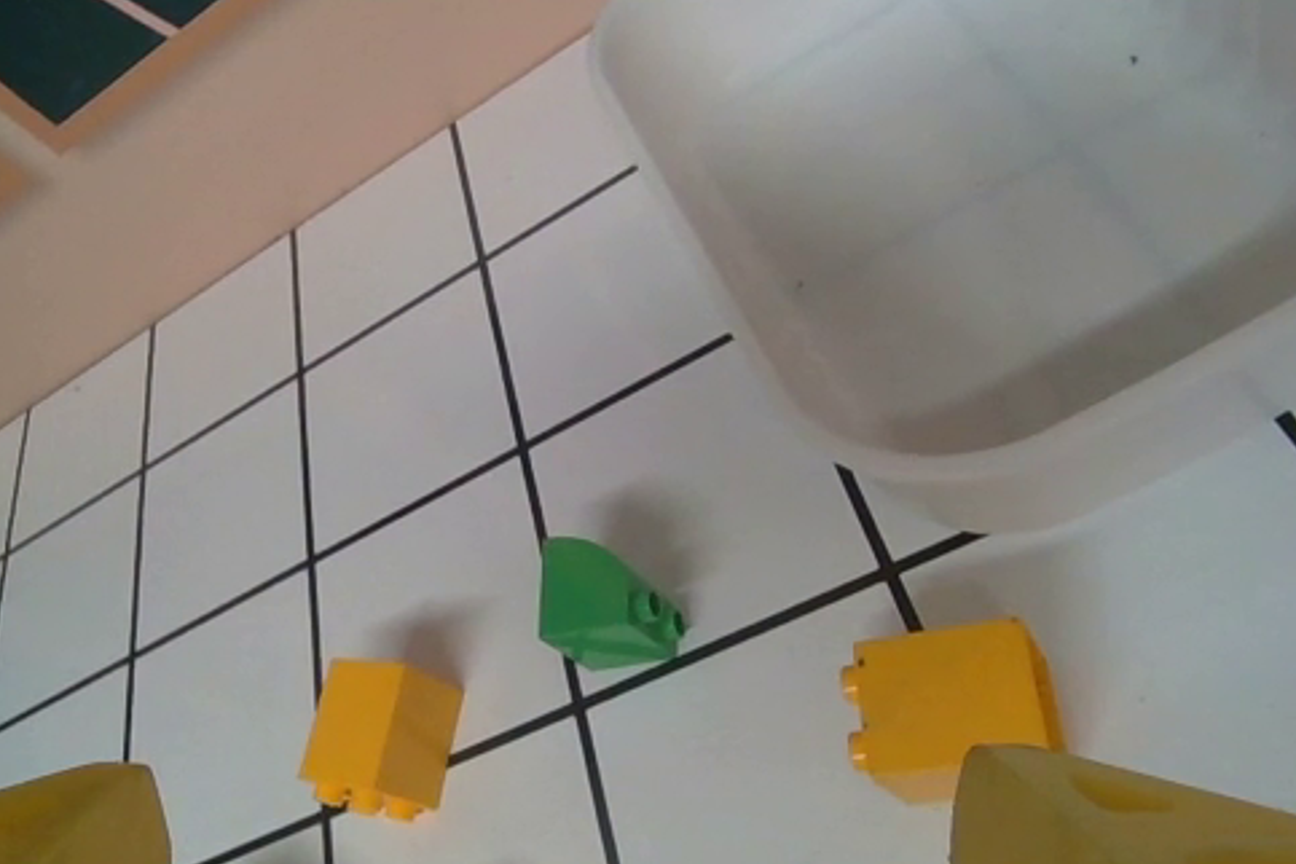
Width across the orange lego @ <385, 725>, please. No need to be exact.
0.04 m.
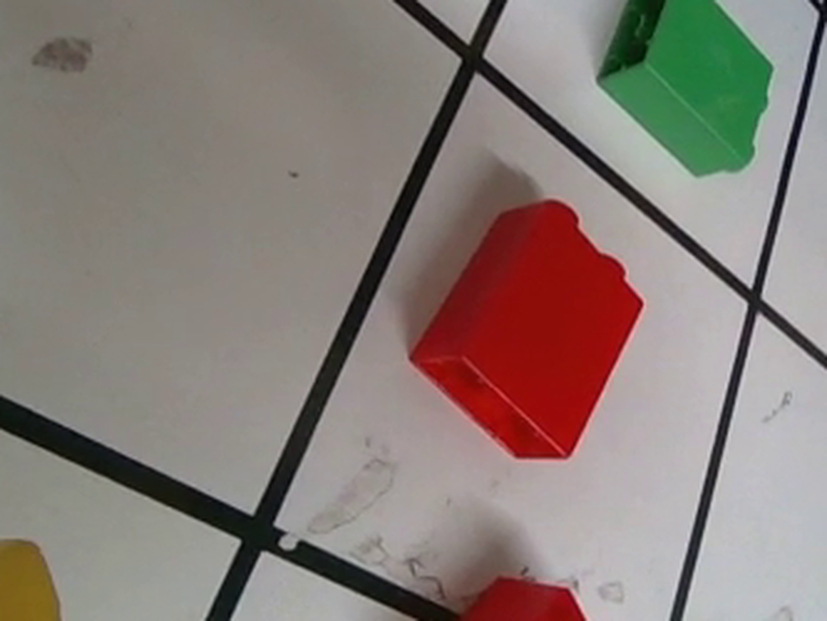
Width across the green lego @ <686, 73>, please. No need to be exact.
0.04 m.
